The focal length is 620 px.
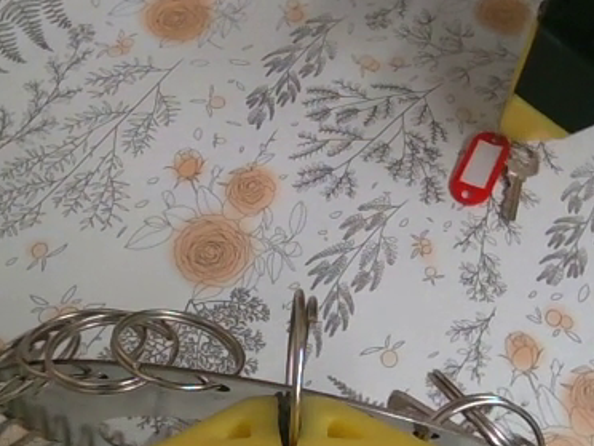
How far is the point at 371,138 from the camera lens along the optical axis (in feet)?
1.195

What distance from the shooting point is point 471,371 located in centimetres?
30.0

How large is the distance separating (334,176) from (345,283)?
6.5 centimetres

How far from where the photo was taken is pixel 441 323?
1.021ft

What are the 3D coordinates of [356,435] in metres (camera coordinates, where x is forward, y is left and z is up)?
(0.080, -0.008, -0.027)

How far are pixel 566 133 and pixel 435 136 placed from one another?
79 millimetres

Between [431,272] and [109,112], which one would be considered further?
[109,112]

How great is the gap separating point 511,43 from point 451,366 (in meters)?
0.225

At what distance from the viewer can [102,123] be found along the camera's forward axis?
358 millimetres

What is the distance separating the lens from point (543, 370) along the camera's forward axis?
303 mm

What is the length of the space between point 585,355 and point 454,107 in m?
0.158

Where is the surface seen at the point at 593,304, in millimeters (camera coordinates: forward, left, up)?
(321, -150, -41)

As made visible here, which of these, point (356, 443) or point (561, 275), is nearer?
point (356, 443)

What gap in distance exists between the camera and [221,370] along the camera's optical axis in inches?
11.52

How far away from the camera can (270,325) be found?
1.003 ft

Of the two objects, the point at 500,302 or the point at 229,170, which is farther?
the point at 229,170

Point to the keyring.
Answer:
(299,333)

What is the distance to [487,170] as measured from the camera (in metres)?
0.350
